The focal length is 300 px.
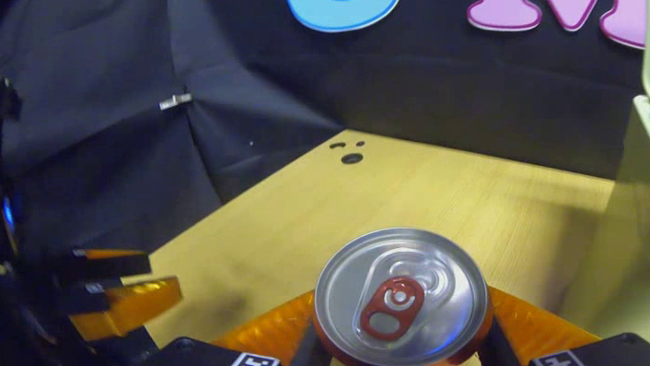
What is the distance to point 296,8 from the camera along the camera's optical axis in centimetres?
53.0

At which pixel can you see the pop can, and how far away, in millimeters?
(401, 303), 80 millimeters

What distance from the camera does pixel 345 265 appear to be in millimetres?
94

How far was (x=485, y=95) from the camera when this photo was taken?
1.491 ft

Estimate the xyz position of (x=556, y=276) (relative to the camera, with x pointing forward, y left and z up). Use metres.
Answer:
(0.298, -0.307, -0.158)

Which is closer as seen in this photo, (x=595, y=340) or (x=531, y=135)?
(x=595, y=340)

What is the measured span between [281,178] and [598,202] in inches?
27.67

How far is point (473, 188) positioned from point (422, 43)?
1.073 feet

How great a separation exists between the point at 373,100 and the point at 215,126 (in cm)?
51.1

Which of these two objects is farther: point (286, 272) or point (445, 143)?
point (445, 143)

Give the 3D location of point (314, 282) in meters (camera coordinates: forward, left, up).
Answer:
(0.422, 0.022, -0.167)

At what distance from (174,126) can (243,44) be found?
1.118ft

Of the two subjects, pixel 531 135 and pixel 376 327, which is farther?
pixel 531 135

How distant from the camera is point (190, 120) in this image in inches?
33.47

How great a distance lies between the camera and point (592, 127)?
34.4cm

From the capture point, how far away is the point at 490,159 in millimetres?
584

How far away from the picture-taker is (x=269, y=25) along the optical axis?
62.5cm

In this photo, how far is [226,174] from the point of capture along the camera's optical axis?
3.177 ft
